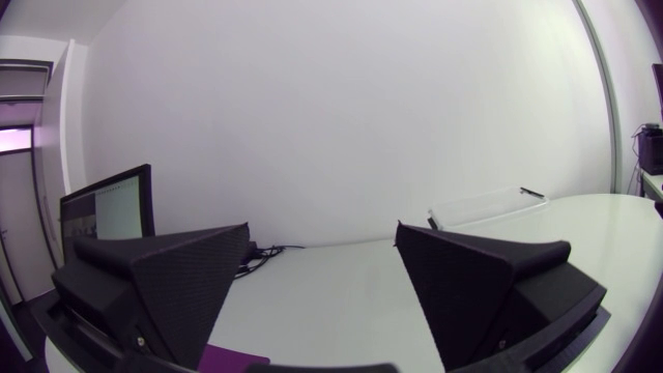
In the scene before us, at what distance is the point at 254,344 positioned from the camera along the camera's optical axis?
379mm

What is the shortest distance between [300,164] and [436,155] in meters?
0.491

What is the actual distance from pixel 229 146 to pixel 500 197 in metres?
0.952

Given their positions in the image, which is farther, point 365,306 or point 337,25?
point 337,25

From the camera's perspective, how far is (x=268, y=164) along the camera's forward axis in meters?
0.873

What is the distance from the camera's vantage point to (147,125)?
0.936 metres

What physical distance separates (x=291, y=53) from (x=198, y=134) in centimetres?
51.2

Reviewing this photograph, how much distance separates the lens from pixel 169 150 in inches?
36.83

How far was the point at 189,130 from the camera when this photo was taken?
0.902 meters

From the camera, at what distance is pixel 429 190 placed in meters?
0.779

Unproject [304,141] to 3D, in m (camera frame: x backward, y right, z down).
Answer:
(-0.838, -0.064, -0.099)

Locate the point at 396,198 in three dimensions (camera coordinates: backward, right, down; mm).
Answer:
(-806, 266, 105)

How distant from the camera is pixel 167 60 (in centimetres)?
86.2

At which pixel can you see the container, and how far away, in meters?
(487, 205), 0.508 meters

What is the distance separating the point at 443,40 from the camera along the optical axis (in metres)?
0.690

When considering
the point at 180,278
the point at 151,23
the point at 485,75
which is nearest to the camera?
the point at 180,278

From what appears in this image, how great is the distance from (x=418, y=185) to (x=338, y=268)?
1.303ft

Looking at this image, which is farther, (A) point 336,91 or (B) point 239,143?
(B) point 239,143
